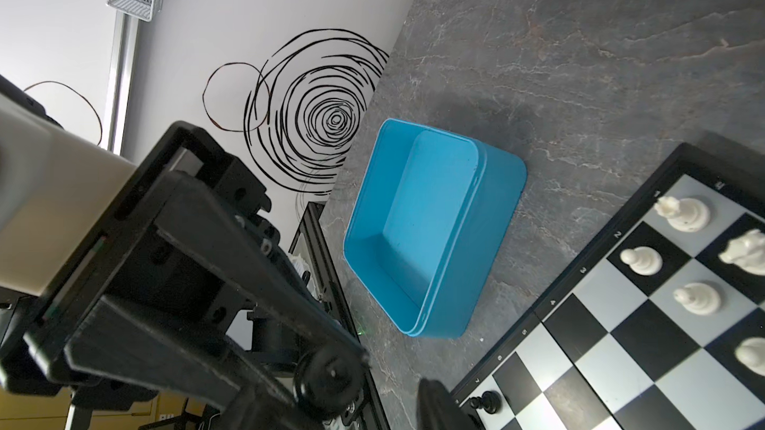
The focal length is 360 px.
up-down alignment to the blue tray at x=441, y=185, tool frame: 89mm down.
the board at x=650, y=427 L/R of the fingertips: Right.
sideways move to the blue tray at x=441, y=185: 123mm to the right.
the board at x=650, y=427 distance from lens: 201mm.
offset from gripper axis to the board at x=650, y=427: 178mm to the right, 113mm down.
